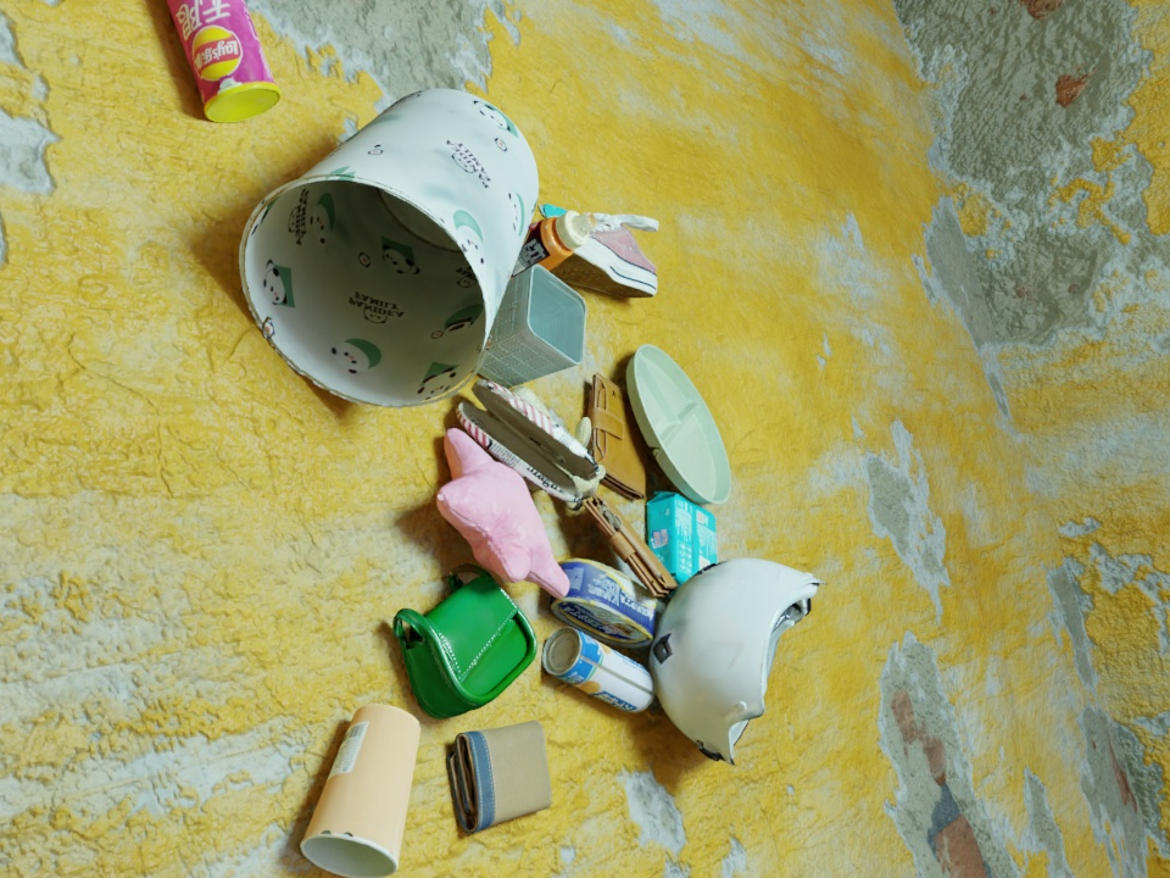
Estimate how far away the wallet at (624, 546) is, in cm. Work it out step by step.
Opposite edges: (587, 497), (669, 594)
Physical span ≈ 14.2 cm
Span in pixels = sqrt((669 - 587)^2 + (594 - 497)^2) = 127 px
Focal length ≈ 1120 px
Distance from the camera = focal length * physical span / span in pixels = 1120 * 14.2 / 127 = 125.2 cm
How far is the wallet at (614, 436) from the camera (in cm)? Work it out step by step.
Opposite edges: (593, 374), (631, 497)
Physical span ≈ 15.7 cm
Span in pixels = sqrt((631 - 593)^2 + (497 - 374)^2) = 129 px
Distance from the camera = focal length * physical span / span in pixels = 1120 * 15.7 / 129 = 136.3 cm
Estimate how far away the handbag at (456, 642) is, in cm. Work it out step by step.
Opposite edges: (413, 693), (523, 613)
Physical span ≈ 12.8 cm
Span in pixels = sqrt((523 - 413)^2 + (693 - 613)^2) = 136 px
Distance from the camera = focal length * physical span / span in pixels = 1120 * 12.8 / 136 = 105.4 cm
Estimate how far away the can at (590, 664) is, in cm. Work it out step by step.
Opposite edges: (544, 642), (654, 698)
Physical span ≈ 13.2 cm
Span in pixels = sqrt((654 - 544)^2 + (698 - 642)^2) = 123 px
Distance from the camera = focal length * physical span / span in pixels = 1120 * 13.2 / 123 = 120.2 cm
